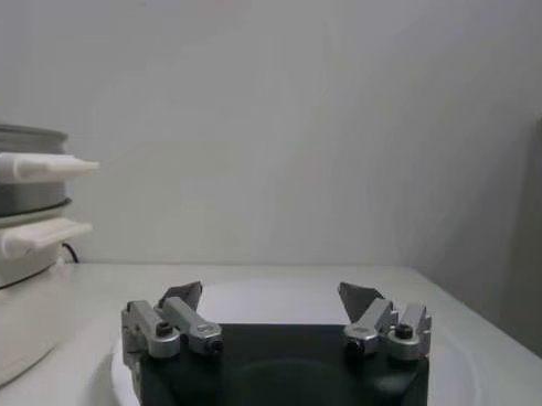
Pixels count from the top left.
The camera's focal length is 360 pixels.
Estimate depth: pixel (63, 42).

62 centimetres from the camera.

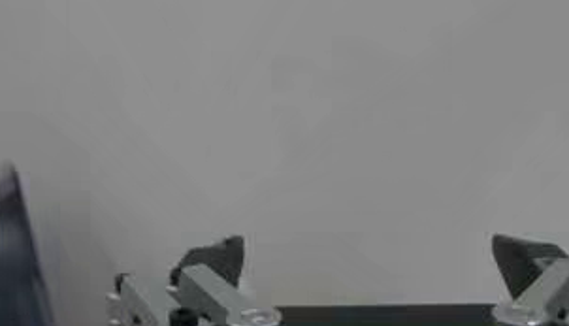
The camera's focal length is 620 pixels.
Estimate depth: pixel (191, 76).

78 centimetres from the camera.

